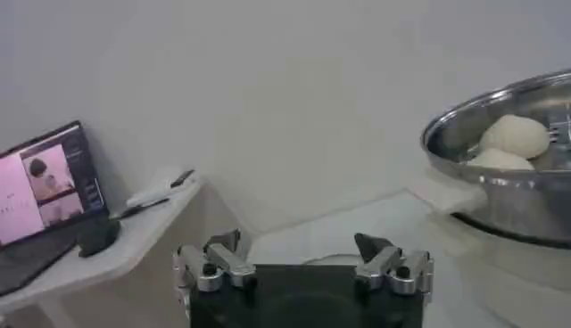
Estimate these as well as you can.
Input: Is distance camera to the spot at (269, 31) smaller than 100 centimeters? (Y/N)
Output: Y
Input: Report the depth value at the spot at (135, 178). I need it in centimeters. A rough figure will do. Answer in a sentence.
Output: In this image, the depth of the spot at (135, 178) is roughly 79 centimeters.
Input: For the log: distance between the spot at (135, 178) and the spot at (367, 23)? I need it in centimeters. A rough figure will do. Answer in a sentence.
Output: Measured in 3D, the distance from the spot at (135, 178) to the spot at (367, 23) is 69 centimeters.
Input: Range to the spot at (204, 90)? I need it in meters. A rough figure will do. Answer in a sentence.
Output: The estimated depth of the spot at (204, 90) from the camera is 0.70 meters.
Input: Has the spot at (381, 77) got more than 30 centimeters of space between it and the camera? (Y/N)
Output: Y
